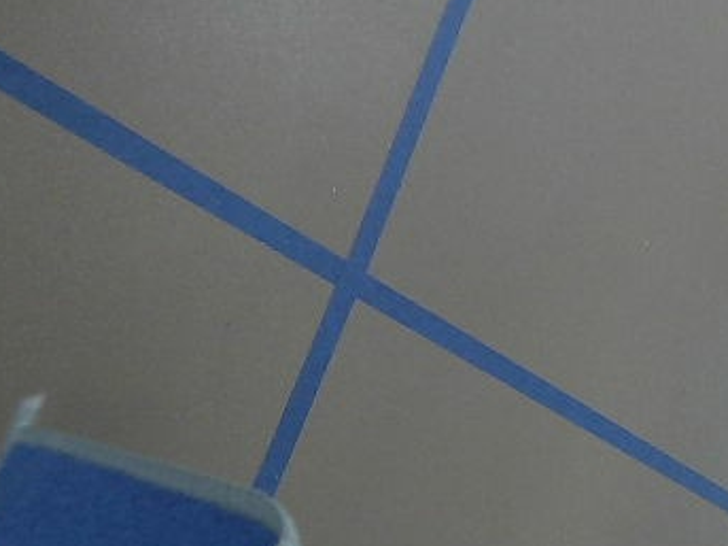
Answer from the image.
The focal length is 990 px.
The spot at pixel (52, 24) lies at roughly 29.4 centimetres from the camera.
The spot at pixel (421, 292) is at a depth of 38.0 centimetres.
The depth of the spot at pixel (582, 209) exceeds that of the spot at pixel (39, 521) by 17.0 centimetres.
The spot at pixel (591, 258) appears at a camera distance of 43.9 centimetres.
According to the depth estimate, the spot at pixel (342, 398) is 36.0 centimetres from the camera.
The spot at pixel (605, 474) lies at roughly 45.2 centimetres from the camera.
